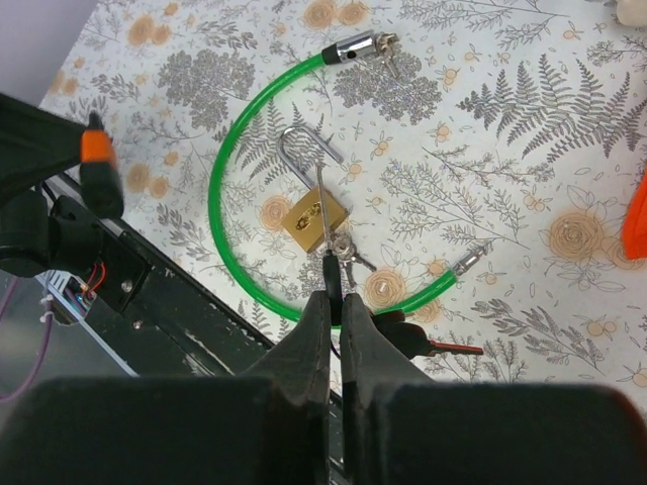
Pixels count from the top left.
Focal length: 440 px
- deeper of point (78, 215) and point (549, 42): point (78, 215)
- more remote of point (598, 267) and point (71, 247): point (71, 247)
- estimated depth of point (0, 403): 59.3 centimeters
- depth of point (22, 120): 29.8 centimeters
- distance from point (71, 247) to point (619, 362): 56.7 centimeters
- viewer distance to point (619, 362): 33.0 centimeters
